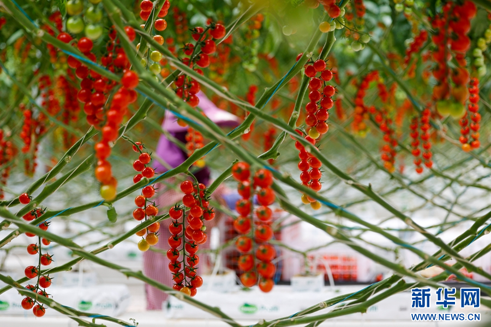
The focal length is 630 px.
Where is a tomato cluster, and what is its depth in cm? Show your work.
Position in the image: (255, 227)
Edge pixels: (248, 164), (262, 290)
Apparent size = sqrt((262 - 248)^2 + (290 - 164)^2) = 127 px
Actual size ≈ 24.0 cm
Depth = focal length * actual size / apparent size = 630 * 24.0 / 127 = 119.1 cm
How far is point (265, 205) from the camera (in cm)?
118.0
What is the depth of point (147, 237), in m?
1.345
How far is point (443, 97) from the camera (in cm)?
115.8
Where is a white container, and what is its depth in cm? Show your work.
Position in the image: (307, 283)
Edge pixels: (291, 284), (323, 282)
Apparent size = sqrt((323 - 291)^2 + (284 - 282)^2) = 32 px
Actual size ≈ 11.8 cm
Depth = focal length * actual size / apparent size = 630 * 11.8 / 32 = 232.3 cm
